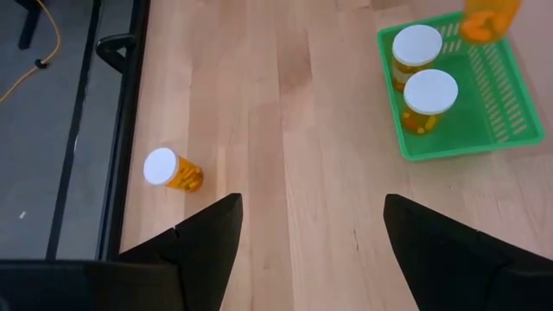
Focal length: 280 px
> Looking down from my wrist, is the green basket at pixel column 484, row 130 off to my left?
No
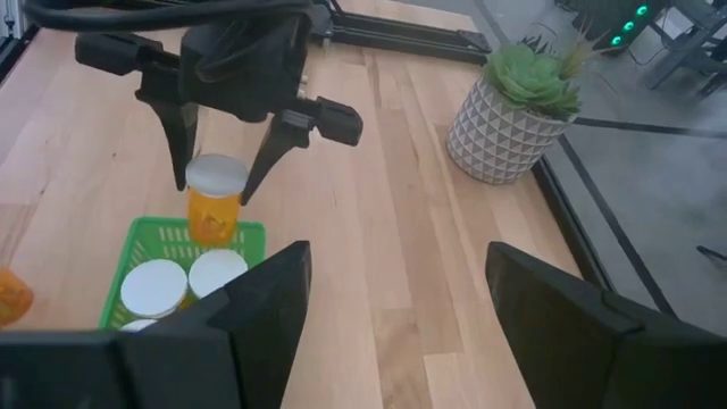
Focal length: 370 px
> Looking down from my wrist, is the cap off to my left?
Yes
